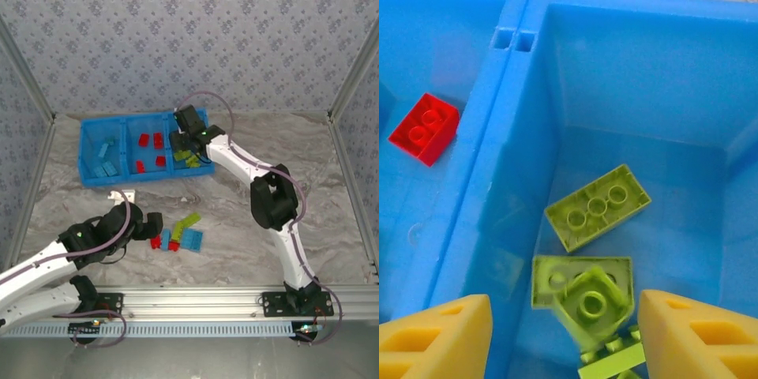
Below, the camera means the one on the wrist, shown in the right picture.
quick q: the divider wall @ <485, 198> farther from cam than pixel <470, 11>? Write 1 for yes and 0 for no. 0
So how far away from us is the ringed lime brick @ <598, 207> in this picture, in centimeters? Its depth is about 20.9 cm.
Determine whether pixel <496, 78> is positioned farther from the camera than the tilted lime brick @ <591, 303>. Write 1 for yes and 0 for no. 0
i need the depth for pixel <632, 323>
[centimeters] Depth: 19.0 cm.
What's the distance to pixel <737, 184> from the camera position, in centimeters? 20.8 cm or so.
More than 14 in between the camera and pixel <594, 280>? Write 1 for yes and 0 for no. 0
